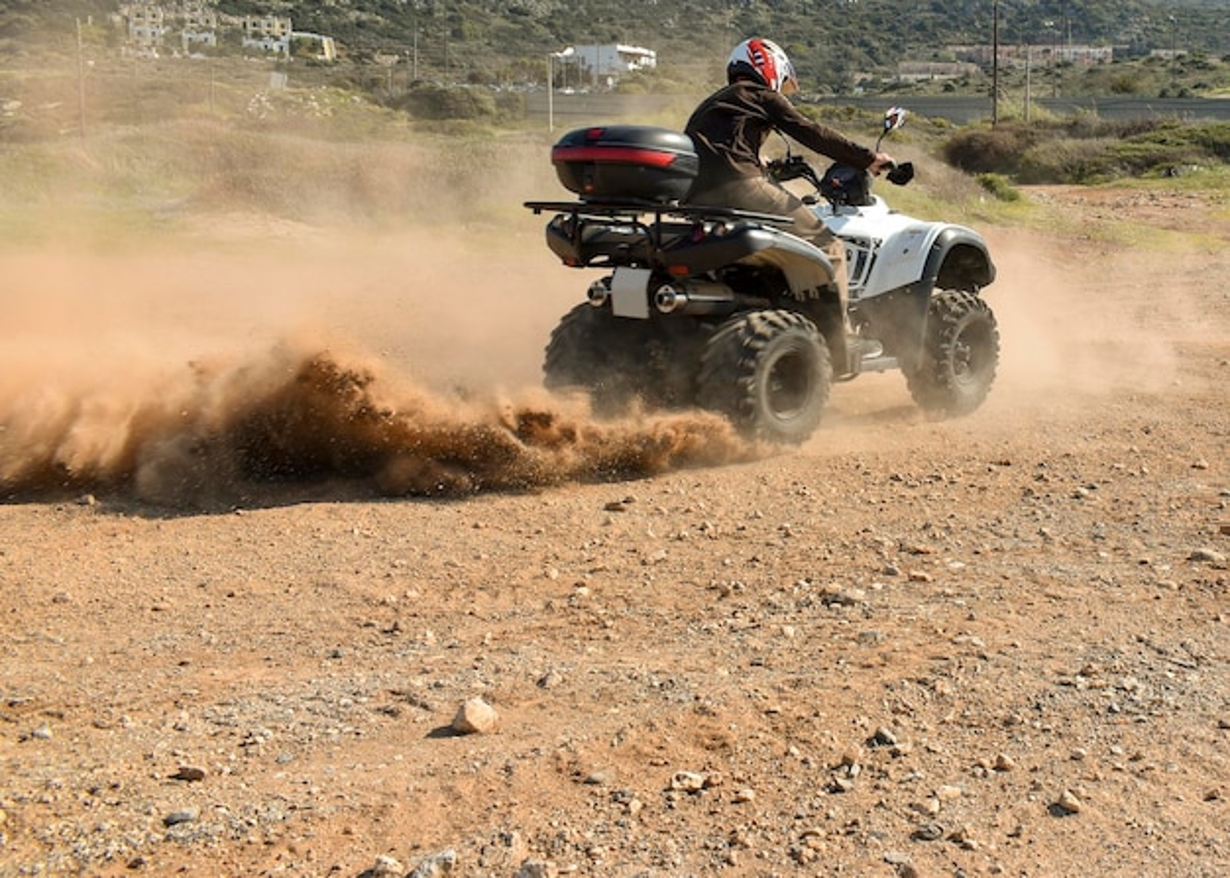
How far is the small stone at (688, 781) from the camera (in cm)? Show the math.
Endpoints: (670, 779), (705, 784)
Actual span ≈ 9.5 cm
Apparent span = √((705 - 670)² + (784 - 779)²) = 35 px
Focal length ≈ 1520 px
Depth = focal length × actual span / apparent span = 1520 × 9.5 / 35 = 412.6 cm
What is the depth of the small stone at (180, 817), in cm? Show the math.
Endpoints: (162, 821), (198, 812)
Actual span ≈ 9.4 cm
Apparent span = √((198 - 162)² + (821 - 812)²) = 37 px
Depth = focal length × actual span / apparent span = 1520 × 9.4 / 37 = 386.2 cm
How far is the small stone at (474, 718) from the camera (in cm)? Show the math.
Endpoints: (452, 721), (498, 721)
Actual span ≈ 13.5 cm
Apparent span = 498 - 452 = 46 px
Depth = focal length × actual span / apparent span = 1520 × 13.5 / 46 = 446.1 cm
